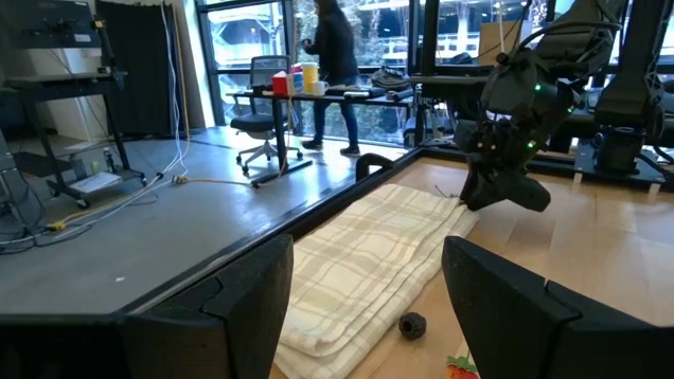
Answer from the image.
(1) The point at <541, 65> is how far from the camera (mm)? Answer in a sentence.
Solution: Along the camera's viewing axis, the point at <541, 65> is 382mm out.
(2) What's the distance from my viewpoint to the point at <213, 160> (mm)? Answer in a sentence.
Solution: The distance from the camera to the point at <213, 160> is 3549mm.
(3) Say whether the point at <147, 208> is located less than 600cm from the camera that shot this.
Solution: Yes
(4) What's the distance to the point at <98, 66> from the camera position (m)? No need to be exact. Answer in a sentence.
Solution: From where the picture was taken, the point at <98, 66> is about 3.12m away.
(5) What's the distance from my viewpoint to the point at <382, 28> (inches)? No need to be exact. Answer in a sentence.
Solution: The distance from the camera to the point at <382, 28> is 135in.
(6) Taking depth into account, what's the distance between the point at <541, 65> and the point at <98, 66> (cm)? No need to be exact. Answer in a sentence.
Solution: The estimated distance from the point at <98, 66> to the point at <541, 65> is 377cm.
